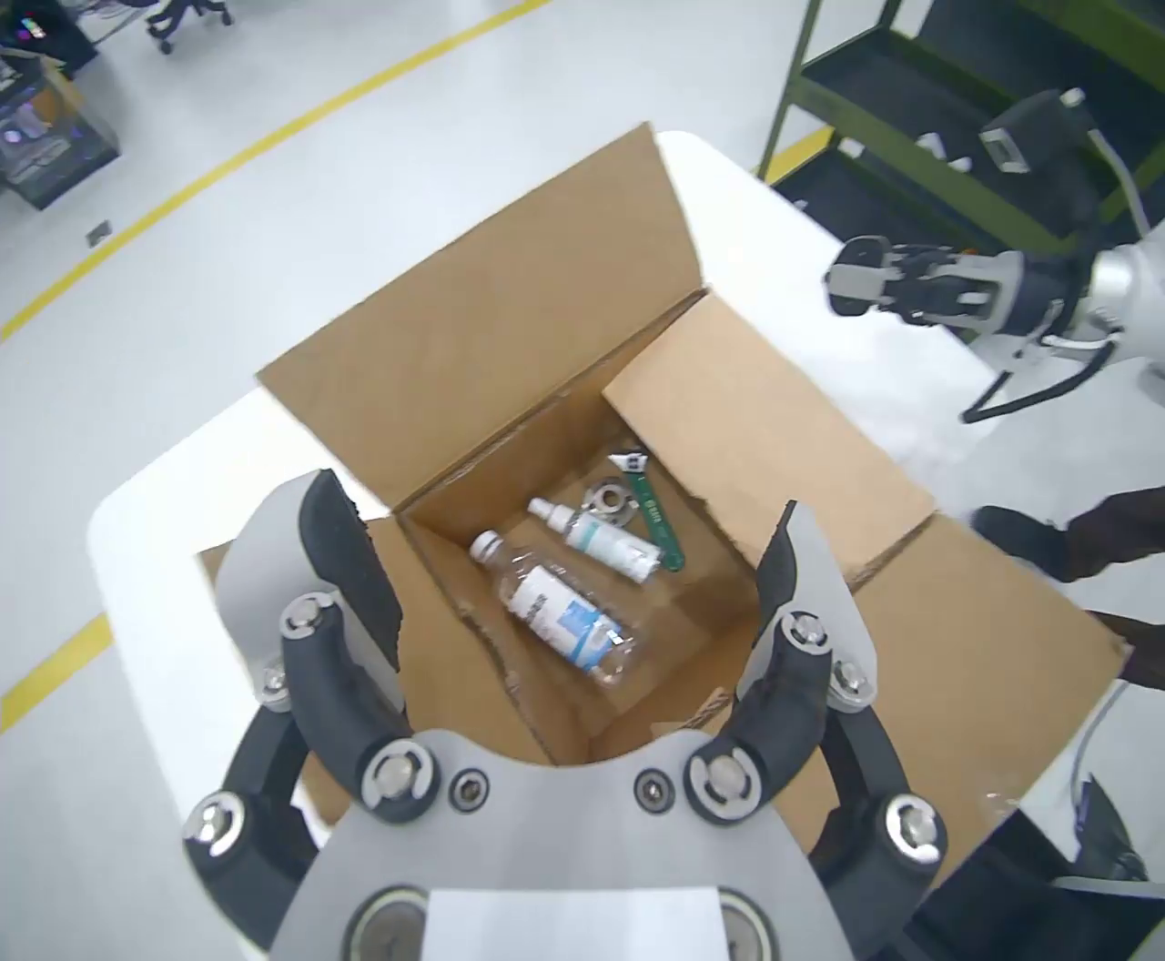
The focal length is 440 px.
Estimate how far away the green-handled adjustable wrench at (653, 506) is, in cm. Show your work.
Physical span ~ 12.9 cm
Endpoints: (626, 453), (683, 565)
Span in the image = sqrt((683 - 626)**2 + (565 - 453)**2) = 126 px
Depth = focal length * physical span / span in the image = 440 * 12.9 / 126 = 45.0 cm
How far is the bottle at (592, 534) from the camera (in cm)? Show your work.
Physical span ~ 13.6 cm
Endpoints: (530, 500), (655, 569)
Span in the image = sqrt((655 - 530)**2 + (569 - 500)**2) = 143 px
Depth = focal length * physical span / span in the image = 440 * 13.6 / 143 = 41.8 cm
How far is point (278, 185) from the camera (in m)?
1.555
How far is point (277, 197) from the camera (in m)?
1.535
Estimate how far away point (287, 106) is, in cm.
171.2
